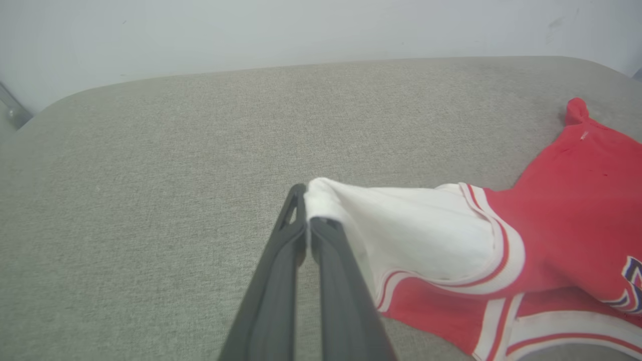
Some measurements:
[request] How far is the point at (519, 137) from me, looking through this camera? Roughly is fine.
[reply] Around 11 inches
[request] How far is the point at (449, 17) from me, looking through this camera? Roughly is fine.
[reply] Around 23 inches
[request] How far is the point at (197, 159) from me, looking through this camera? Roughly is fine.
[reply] Around 10 inches
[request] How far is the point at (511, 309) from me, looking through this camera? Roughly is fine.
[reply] Around 6 inches
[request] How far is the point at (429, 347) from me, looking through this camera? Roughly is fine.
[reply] Around 6 inches
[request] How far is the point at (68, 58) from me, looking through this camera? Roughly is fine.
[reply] Around 20 inches
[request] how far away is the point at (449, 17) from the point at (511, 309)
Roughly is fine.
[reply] Around 26 inches
